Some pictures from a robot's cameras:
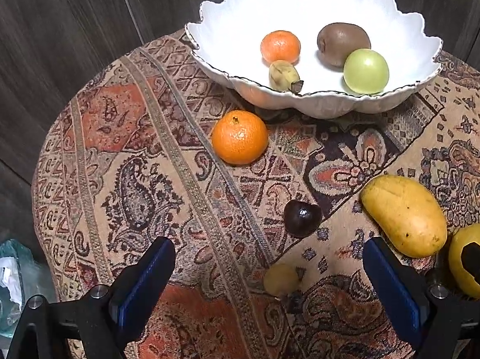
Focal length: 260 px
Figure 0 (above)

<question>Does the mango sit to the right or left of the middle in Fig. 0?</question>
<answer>right</answer>
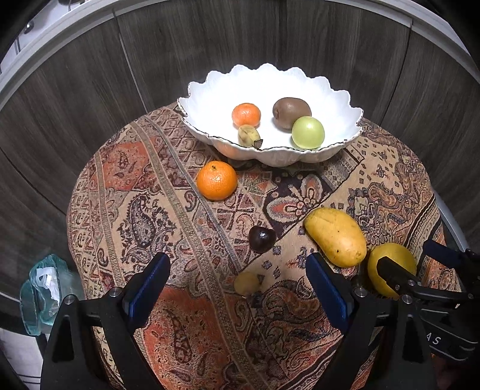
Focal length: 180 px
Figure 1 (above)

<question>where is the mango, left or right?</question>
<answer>right</answer>
